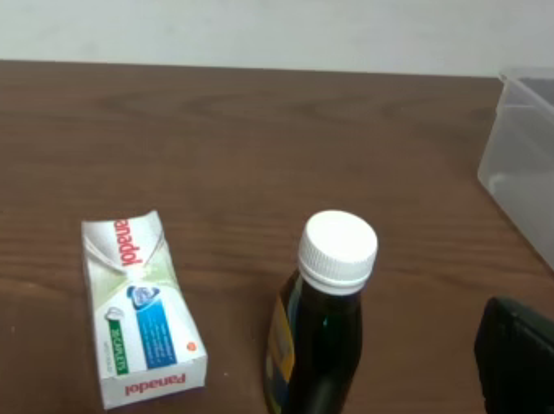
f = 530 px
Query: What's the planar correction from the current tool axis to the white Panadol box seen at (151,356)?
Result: Left by 1.2 inches, down by 5.0 inches
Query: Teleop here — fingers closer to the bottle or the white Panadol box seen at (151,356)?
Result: The bottle
